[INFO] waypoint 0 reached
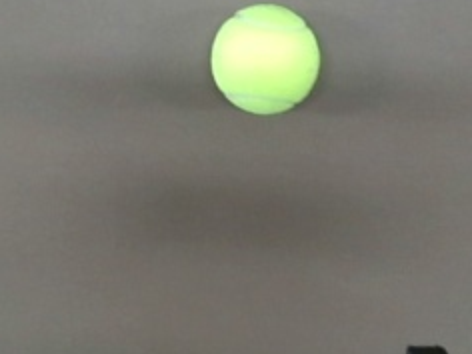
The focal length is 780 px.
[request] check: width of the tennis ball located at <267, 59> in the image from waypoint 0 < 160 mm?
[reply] yes
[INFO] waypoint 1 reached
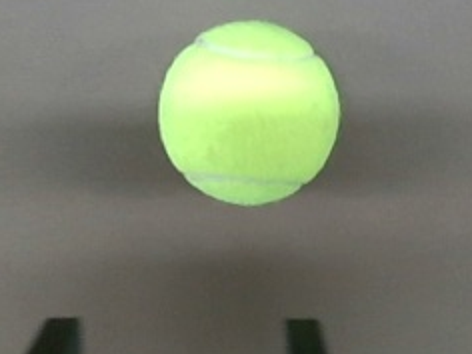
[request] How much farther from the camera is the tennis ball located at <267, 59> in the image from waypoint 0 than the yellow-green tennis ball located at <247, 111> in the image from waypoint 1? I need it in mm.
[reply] 192 mm
